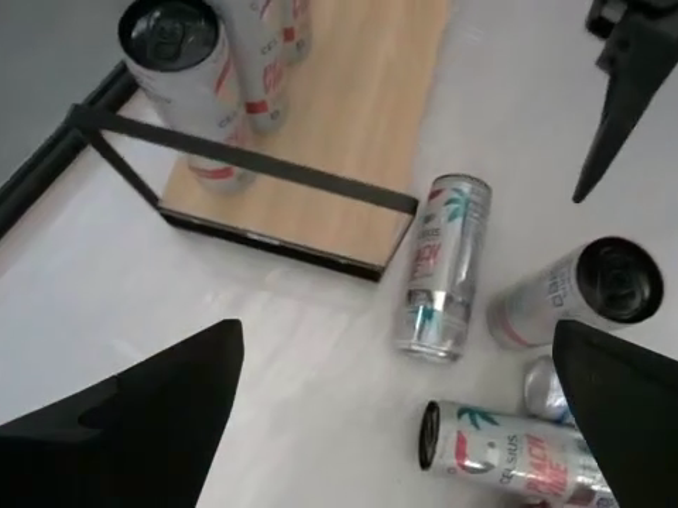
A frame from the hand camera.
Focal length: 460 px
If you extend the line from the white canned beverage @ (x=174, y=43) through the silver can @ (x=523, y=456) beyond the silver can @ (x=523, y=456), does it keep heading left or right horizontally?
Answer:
right
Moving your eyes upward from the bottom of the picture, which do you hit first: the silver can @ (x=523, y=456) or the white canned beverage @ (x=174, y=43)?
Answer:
the silver can
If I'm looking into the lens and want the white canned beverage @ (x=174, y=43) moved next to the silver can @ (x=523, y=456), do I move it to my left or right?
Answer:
left
